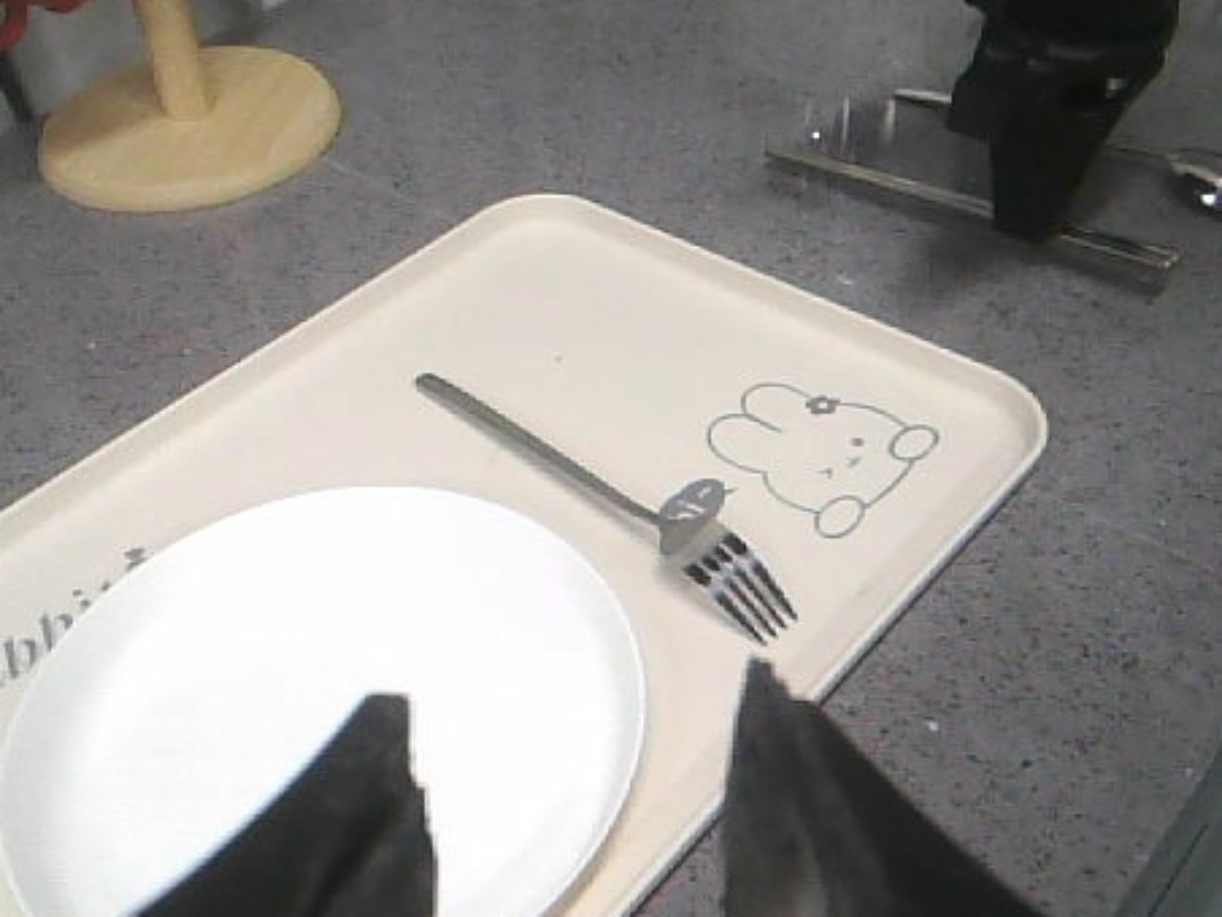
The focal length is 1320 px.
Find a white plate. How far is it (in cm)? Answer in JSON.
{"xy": [228, 653], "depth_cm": 41.9}
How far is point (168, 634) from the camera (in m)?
0.422
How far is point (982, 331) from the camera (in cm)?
52.2
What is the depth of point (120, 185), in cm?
62.9
